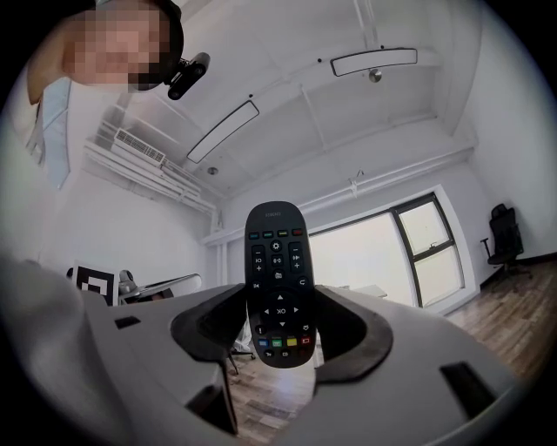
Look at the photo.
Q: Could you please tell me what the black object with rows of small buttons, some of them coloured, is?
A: It is a remote control.
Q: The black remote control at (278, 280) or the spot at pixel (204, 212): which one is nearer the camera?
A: The black remote control at (278, 280).
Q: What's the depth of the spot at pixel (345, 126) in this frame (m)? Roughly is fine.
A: 1.9 meters.
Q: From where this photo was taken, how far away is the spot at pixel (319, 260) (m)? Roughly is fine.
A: 2.2 meters.
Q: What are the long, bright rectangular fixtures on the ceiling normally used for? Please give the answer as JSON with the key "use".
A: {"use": "lighting the room"}
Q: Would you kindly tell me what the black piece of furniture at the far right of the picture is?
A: It is an office chair.
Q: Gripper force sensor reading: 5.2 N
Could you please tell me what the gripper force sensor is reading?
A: The gripper force sensor is reading 5.2 N.
